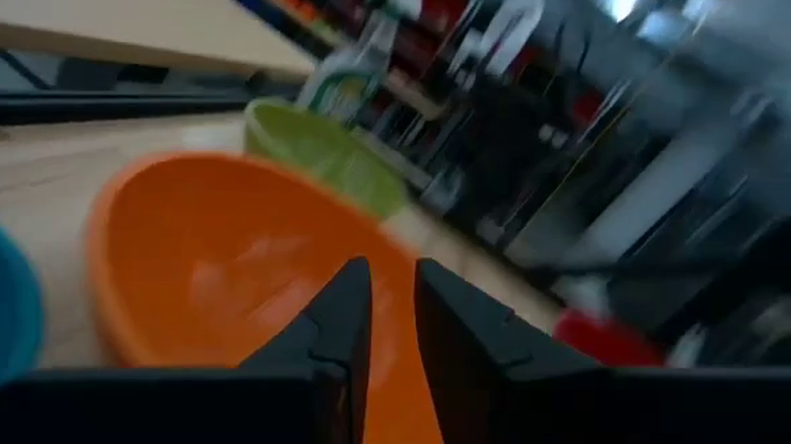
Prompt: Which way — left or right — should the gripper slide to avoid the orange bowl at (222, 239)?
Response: Right.

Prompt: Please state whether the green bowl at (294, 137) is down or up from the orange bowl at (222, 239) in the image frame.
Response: Up.

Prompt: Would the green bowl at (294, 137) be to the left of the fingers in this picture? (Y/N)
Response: Y.

